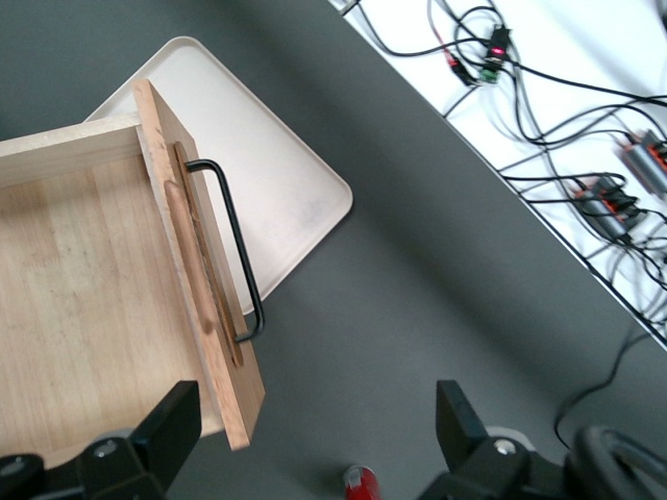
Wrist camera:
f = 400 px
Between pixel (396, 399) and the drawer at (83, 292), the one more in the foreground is the drawer at (83, 292).
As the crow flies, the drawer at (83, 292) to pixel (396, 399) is 45.2 centimeters.
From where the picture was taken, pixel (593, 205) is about 65.3 centimeters away.
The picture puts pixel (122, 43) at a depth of 61.5 centimeters.
